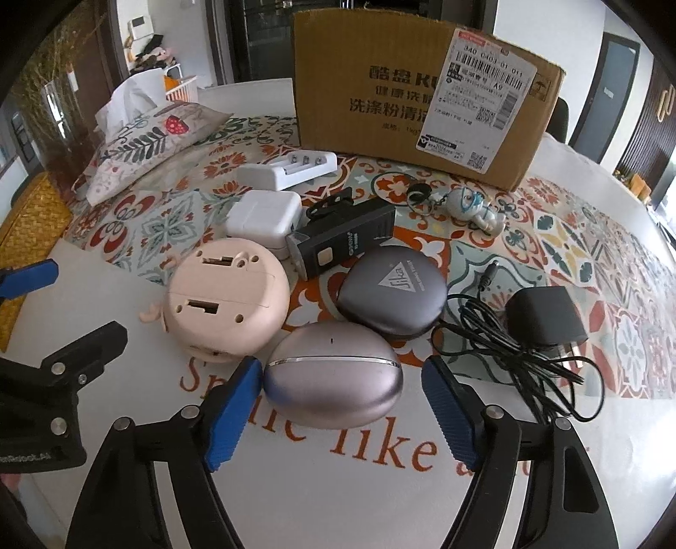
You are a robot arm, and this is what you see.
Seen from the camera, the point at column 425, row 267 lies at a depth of 13.5 centimetres.
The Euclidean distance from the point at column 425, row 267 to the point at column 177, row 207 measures 22.3 centimetres.
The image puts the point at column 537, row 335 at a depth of 11.4 centimetres.
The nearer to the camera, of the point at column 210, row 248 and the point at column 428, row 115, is the point at column 210, row 248.
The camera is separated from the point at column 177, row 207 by 20.4 centimetres.
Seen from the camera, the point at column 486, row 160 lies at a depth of 19.8 centimetres.
